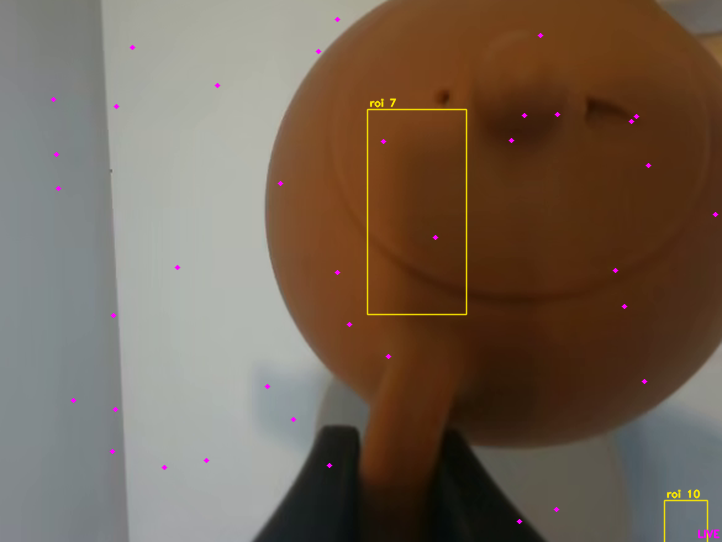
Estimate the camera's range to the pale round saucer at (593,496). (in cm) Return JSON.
{"result_cm": 17.0}
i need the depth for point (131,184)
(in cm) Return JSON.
{"result_cm": 26.7}
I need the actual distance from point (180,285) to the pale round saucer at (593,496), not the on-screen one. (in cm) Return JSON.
{"result_cm": 17.3}
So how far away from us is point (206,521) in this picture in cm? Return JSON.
{"result_cm": 25.9}
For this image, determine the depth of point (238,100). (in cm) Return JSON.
{"result_cm": 23.0}
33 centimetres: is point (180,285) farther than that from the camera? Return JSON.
{"result": false}
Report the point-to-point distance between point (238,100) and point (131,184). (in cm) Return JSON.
{"result_cm": 7.1}
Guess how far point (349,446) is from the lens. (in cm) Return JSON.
{"result_cm": 10.3}
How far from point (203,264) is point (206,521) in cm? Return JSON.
{"result_cm": 10.6}
